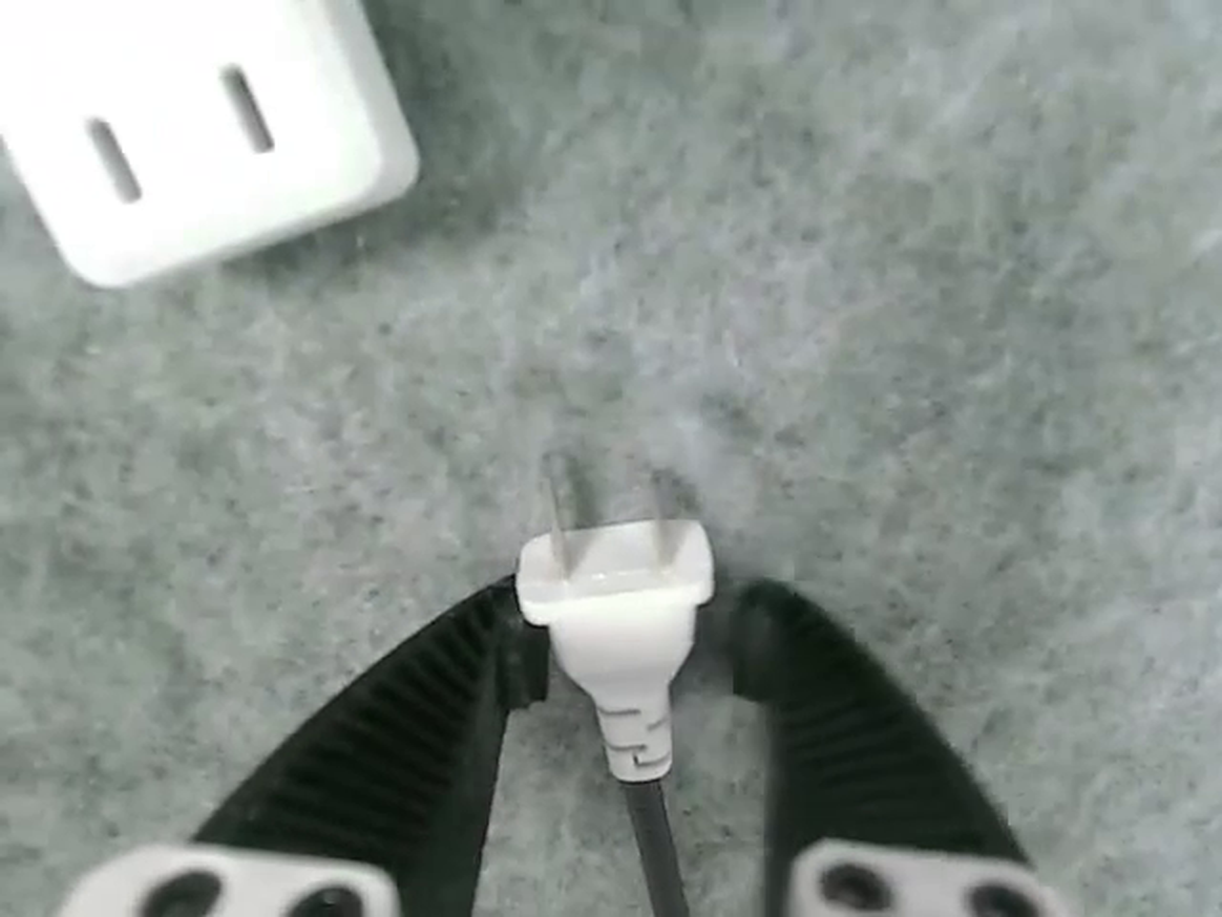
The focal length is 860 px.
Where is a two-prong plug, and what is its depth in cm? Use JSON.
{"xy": [615, 595], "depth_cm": 10.5}
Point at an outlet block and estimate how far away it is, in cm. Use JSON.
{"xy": [191, 136], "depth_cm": 7.1}
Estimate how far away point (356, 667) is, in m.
0.121
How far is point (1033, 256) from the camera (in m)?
0.109
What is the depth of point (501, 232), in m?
0.099
